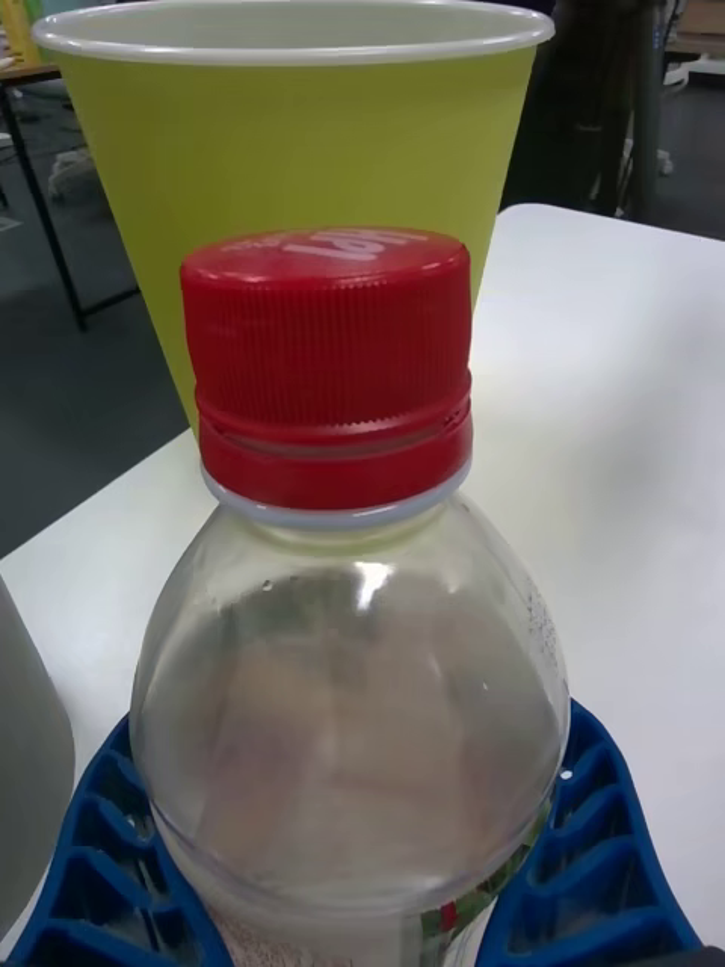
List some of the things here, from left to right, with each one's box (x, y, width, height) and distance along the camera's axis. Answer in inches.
green paper cup: [33, 0, 520, 425]; 7.5 in
grey cylindrical object: [631, 0, 34, 224]; 38.8 in

